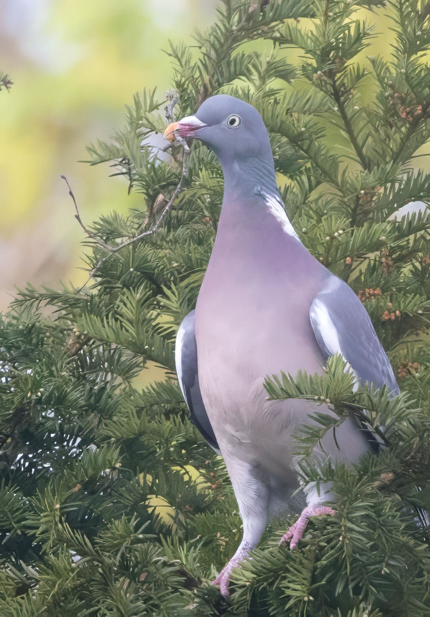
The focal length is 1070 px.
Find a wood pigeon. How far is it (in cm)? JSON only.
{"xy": [264, 331], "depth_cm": 71.5}
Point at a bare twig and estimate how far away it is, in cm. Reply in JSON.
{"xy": [165, 210], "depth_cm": 72.2}
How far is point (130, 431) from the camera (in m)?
0.73
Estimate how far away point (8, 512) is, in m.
0.68
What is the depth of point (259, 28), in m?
0.88
